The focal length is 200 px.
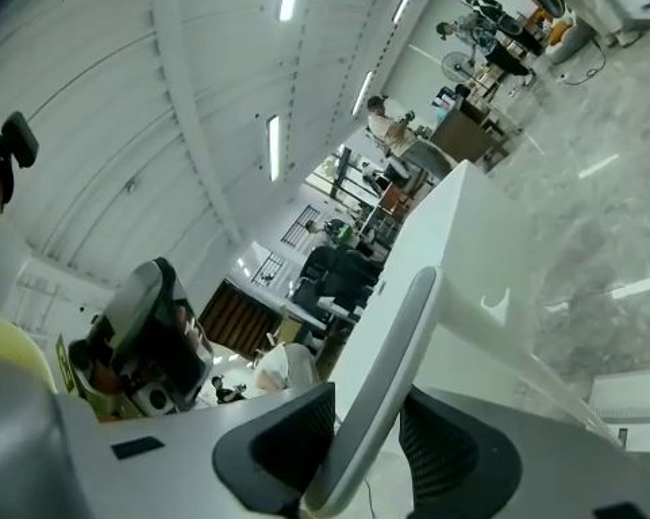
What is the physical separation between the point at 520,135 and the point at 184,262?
4.650m

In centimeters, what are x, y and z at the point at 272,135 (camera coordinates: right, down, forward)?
(-77.3, -172.8, 271.7)

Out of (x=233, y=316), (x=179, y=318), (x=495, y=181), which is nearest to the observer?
(x=179, y=318)

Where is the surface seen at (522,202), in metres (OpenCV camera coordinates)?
(1.346, -0.457, 1.024)

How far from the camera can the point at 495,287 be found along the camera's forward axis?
0.632m

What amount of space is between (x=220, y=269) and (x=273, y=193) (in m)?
1.906

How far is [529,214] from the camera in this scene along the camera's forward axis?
3.001 feet

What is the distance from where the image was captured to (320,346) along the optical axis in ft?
11.105

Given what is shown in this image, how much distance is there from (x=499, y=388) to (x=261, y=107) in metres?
3.677

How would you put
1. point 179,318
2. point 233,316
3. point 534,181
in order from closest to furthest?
point 179,318
point 534,181
point 233,316

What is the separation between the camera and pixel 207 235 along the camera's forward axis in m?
3.250

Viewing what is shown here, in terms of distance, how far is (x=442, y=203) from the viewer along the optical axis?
3.081ft

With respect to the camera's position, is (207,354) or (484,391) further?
(484,391)

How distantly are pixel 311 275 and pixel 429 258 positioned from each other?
944mm

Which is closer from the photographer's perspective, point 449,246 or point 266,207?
point 449,246

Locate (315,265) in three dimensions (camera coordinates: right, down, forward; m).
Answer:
(-0.068, 0.042, 1.452)

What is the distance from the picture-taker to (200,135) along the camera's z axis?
1839 mm

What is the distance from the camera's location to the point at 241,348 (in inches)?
171.86

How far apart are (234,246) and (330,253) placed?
10.542 ft

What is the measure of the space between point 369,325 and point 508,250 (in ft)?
2.595

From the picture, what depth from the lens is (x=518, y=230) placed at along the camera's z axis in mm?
801

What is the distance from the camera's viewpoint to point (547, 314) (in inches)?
20.95

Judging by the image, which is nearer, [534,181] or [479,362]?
[479,362]
